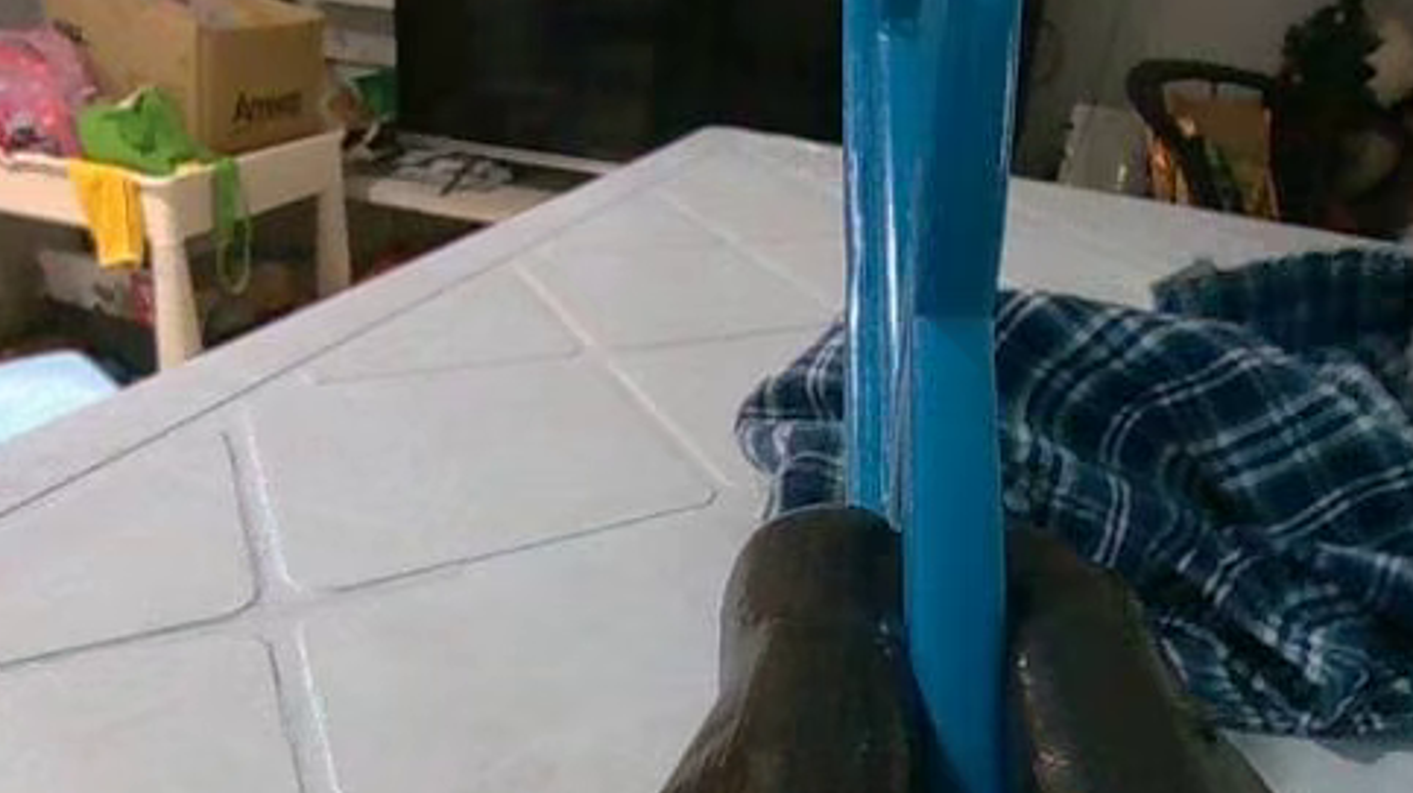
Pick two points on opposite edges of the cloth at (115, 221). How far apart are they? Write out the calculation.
True size ≈ 13.7 cm
Endpoints: (97, 166), (131, 266)
Size in pixels = √((131 − 97)² + (266 − 166)²) = 106 px
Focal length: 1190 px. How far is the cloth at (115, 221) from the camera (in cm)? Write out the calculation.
Distance from the camera = focal length × true size / size in pixels = 1190 × 13.7 / 106 = 153.8 cm
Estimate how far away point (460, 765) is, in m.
0.207
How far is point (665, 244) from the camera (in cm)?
53.3
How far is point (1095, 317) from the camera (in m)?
0.280
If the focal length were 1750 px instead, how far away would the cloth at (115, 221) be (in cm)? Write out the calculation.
Distance from the camera = focal length × true size / size in pixels = 1750 × 13.7 / 106 = 226.2 cm
